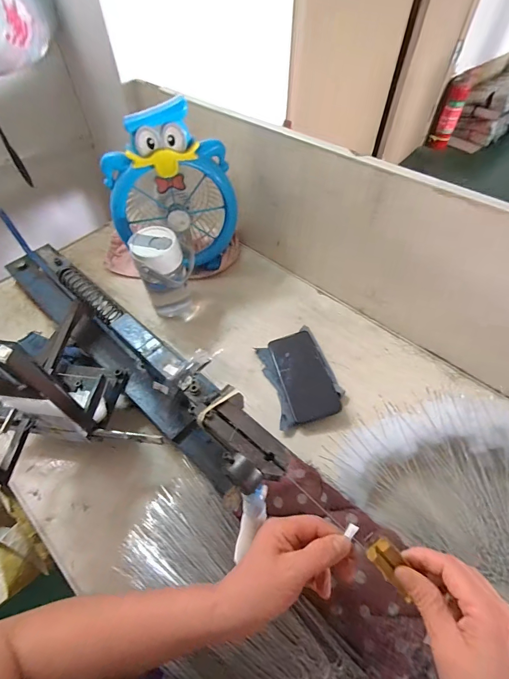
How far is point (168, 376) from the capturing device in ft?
1.314

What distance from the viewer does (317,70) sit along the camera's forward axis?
1438 millimetres

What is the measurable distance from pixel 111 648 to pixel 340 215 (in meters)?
0.609

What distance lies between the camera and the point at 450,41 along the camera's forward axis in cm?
199.8

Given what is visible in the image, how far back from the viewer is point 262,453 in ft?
1.133

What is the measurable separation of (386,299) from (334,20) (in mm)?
1399

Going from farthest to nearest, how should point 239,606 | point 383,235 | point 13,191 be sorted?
point 13,191 > point 383,235 > point 239,606

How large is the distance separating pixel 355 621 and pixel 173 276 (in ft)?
1.751

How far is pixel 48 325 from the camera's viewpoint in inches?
26.67

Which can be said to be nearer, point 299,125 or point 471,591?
point 471,591

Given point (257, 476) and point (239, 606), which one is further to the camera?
point (257, 476)

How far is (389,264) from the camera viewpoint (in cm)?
56.6

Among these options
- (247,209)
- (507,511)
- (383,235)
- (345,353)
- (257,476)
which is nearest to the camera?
(257,476)

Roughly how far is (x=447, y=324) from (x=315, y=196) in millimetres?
310

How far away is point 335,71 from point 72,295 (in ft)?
5.354

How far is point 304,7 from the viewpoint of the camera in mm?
1227

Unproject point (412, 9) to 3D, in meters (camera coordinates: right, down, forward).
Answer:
(0.734, -1.530, 1.573)

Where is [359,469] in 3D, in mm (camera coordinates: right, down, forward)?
(140, 173, 452)

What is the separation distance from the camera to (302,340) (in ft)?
1.962

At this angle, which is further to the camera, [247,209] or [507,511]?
[247,209]

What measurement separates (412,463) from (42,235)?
1210mm

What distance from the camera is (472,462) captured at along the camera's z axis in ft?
1.493

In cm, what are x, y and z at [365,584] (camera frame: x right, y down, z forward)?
(11.7, 25.7, 35.6)
